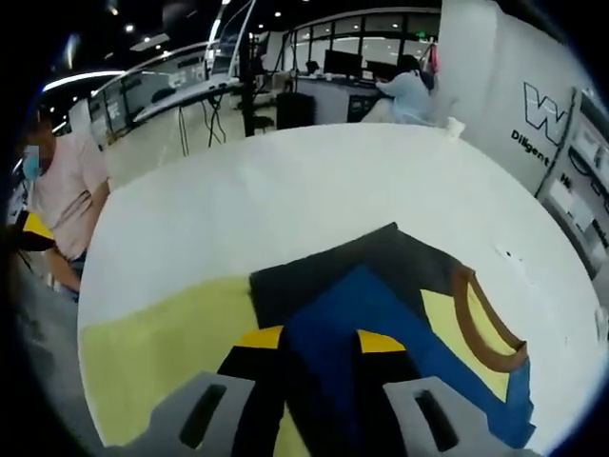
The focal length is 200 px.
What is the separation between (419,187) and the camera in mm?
284

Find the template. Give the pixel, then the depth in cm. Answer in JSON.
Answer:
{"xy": [162, 333], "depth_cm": 11.9}

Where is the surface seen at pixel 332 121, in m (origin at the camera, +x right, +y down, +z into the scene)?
(0.170, -1.217, 1.843)

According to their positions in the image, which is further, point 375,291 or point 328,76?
point 328,76

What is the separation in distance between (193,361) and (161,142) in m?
3.786

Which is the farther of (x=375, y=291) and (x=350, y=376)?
(x=375, y=291)

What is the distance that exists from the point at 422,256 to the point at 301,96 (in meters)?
2.423

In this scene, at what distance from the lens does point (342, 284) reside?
15.9 centimetres

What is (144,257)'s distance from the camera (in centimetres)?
16.6

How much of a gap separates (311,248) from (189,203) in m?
0.178

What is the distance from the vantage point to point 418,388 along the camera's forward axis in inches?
1.73

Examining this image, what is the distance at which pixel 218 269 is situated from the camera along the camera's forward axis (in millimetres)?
168

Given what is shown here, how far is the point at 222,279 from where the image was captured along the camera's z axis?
161 millimetres

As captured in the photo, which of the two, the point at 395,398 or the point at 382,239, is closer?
the point at 395,398

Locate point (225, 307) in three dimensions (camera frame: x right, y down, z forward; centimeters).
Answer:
(-7.4, 5.6, 14.5)

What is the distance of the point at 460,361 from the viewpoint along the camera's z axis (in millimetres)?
114

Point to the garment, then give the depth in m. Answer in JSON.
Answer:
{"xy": [381, 286], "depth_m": 0.160}

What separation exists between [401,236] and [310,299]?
0.118 m

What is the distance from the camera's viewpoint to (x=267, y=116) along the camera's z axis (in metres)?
2.755

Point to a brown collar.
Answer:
(485, 324)
